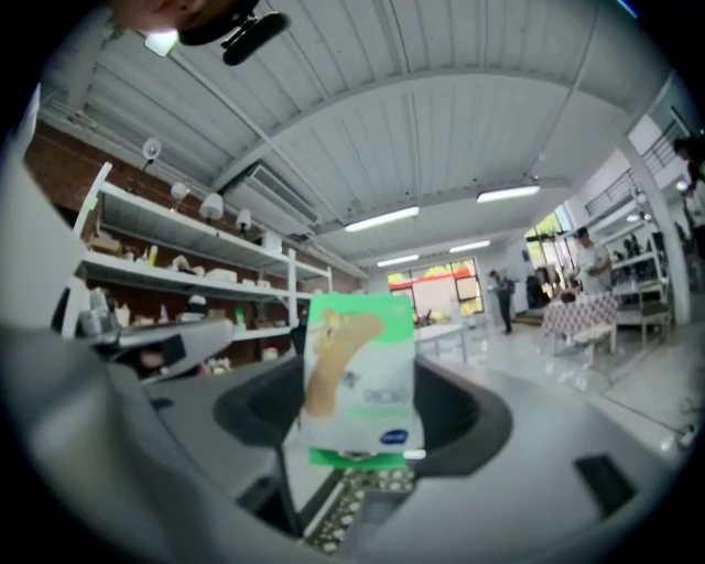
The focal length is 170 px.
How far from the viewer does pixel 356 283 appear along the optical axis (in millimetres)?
6228

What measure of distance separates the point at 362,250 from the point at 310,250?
5.995 ft

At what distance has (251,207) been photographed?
1.922 metres

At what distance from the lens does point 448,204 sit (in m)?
2.545

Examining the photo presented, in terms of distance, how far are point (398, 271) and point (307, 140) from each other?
4897 mm

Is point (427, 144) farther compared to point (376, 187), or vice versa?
point (376, 187)

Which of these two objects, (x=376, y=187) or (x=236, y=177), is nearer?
(x=236, y=177)

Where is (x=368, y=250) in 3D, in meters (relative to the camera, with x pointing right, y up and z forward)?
(0.349, 0.760, 4.809)

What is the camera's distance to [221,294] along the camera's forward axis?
1492 millimetres

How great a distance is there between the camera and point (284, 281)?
2.690 metres

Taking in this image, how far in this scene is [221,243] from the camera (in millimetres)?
1274

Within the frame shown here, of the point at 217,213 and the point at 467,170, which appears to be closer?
the point at 217,213

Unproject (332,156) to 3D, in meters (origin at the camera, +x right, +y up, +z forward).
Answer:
(-0.300, 1.459, 1.746)

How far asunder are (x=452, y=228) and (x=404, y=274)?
2.372 metres

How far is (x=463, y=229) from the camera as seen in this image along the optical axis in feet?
12.690

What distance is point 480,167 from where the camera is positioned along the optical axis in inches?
74.95

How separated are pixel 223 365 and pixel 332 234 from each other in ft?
10.327

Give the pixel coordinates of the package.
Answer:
(358, 381)
